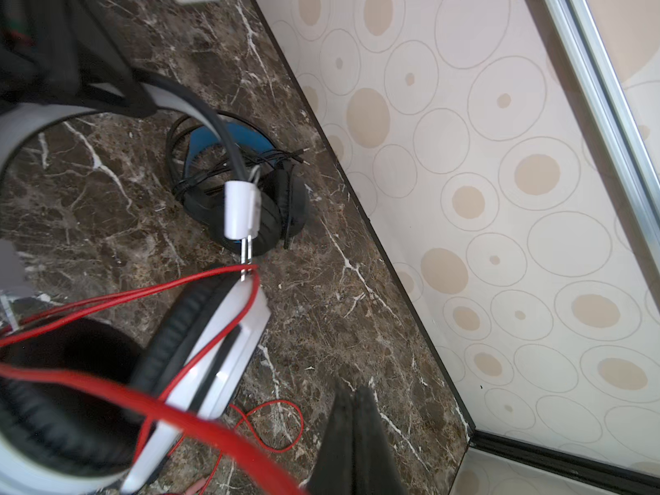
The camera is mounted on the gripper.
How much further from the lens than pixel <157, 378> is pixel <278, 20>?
0.436 m

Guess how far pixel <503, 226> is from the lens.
0.450 m

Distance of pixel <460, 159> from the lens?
0.456 m

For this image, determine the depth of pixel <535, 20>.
0.320 m

